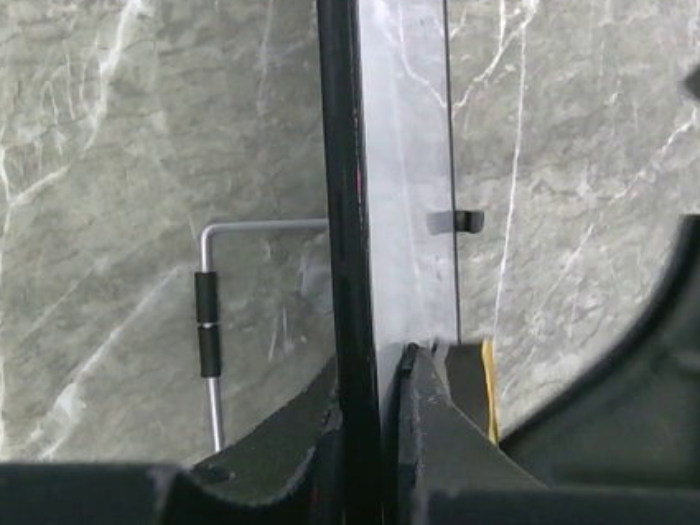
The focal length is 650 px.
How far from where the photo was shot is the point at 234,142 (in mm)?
346

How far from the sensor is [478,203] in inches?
16.62

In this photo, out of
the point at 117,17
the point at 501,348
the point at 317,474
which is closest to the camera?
the point at 317,474

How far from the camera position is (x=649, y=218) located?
1.661 ft

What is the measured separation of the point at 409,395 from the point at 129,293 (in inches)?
9.62

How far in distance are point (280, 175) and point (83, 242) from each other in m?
0.10

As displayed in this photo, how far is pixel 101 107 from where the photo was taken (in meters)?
0.32

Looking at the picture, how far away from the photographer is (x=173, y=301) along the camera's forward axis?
332 millimetres

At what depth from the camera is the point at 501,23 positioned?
16.90 inches

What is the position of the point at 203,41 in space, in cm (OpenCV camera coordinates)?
(-7.3, -11.2, 33.7)

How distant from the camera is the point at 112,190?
12.54 inches

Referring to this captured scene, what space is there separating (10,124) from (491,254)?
0.28 metres

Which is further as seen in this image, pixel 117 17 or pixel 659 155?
pixel 659 155

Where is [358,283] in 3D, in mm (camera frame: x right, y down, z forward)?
(1, 3, 101)

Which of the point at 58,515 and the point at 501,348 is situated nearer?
the point at 58,515

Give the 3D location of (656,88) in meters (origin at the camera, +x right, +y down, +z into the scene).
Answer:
(0.250, -0.143, 0.508)

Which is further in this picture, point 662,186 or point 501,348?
point 662,186

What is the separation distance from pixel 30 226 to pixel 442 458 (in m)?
0.27

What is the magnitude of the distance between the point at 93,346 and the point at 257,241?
96mm

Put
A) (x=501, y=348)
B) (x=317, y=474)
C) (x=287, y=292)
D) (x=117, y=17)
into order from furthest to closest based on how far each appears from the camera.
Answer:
(x=501, y=348) > (x=287, y=292) > (x=117, y=17) > (x=317, y=474)

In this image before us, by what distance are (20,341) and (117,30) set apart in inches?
5.96

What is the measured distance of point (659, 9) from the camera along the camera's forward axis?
508mm

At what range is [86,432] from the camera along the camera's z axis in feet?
1.03
